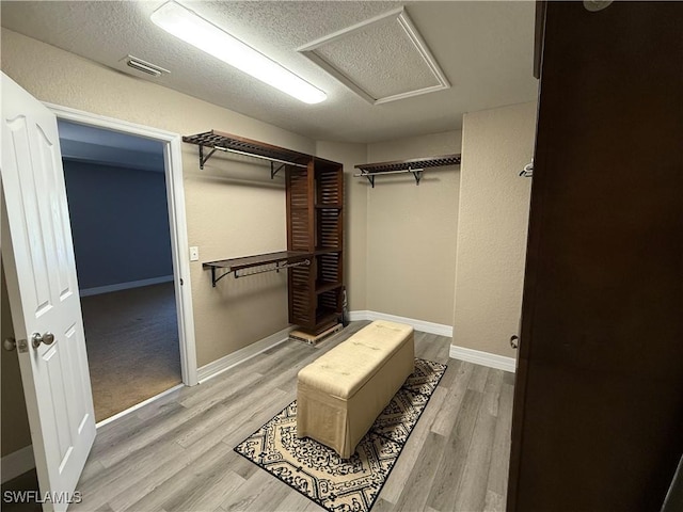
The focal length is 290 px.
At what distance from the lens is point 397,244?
3.85m

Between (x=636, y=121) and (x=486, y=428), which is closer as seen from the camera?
(x=636, y=121)

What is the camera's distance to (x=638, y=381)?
2.25 ft

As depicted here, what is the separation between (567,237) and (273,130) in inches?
119

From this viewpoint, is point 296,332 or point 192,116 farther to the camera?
point 296,332

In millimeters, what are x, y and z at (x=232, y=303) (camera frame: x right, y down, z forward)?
(-1078, 468, 2828)

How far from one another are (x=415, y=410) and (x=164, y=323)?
11.8 ft

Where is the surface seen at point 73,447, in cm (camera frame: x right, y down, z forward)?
(-147, 105, 157)

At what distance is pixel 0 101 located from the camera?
1176mm

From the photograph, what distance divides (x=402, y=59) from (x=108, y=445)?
123 inches

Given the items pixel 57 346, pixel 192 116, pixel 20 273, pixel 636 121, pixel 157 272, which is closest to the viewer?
pixel 636 121

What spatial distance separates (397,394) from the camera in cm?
240

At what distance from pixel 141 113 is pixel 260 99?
0.89 m

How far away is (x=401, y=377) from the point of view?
2354mm

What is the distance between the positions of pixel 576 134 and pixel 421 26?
48.4 inches

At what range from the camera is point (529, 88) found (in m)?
2.15

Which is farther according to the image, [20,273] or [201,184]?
[201,184]

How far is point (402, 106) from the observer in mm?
2557

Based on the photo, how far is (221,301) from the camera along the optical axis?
273 centimetres

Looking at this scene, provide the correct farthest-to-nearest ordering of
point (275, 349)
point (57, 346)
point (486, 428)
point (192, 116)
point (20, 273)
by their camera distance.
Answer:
point (275, 349) → point (192, 116) → point (486, 428) → point (57, 346) → point (20, 273)

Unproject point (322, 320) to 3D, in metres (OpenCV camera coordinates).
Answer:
(-0.23, 0.81, 3.60)

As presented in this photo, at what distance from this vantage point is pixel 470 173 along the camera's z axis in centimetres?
278

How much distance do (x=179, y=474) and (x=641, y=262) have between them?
7.44 ft
